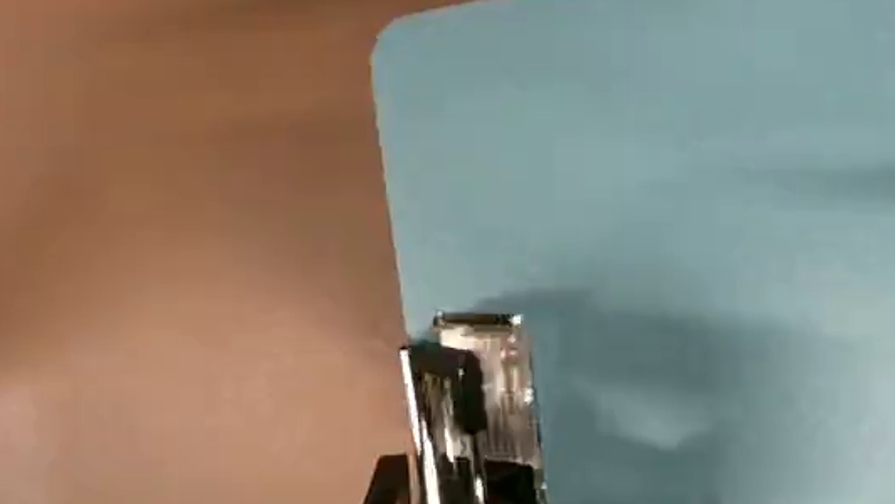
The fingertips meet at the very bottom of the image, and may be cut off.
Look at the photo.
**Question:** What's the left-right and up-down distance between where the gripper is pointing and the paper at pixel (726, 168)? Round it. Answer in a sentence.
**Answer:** Correction is 6 cm to the right and 7 cm up.

